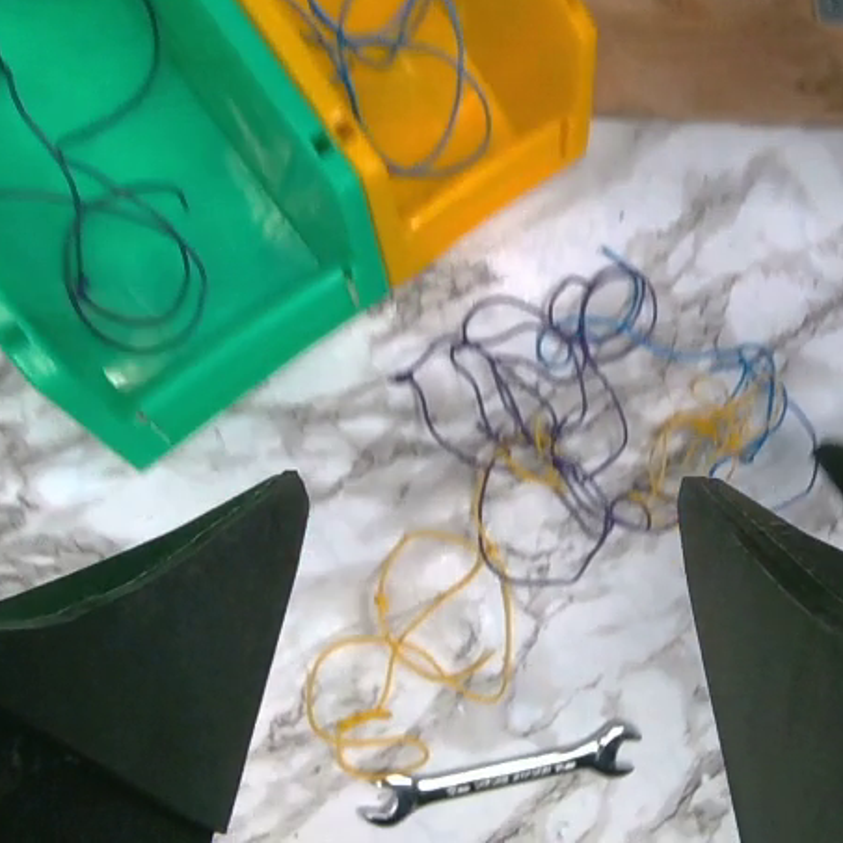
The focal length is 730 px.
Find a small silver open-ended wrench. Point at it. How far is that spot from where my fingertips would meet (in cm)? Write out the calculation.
Where the fingertips would meet: pixel (496, 497), depth ≈ 14.9 cm
Small silver open-ended wrench: pixel (505, 769), depth ≈ 36.5 cm
Ahead = object depth − fingertip depth = 36.5 − 14.9 = 21.6 cm
Right of the fingertips ≈ -0.5 cm
Down from the fingertips ≈ 16.4 cm
Straight-line distance = √(ahead² + right² + down²) = √(21.6² + (-0.5)² + 16.4²) = 27.1 cm
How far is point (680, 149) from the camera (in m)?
0.409
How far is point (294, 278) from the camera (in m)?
0.317
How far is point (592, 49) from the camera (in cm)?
30.4
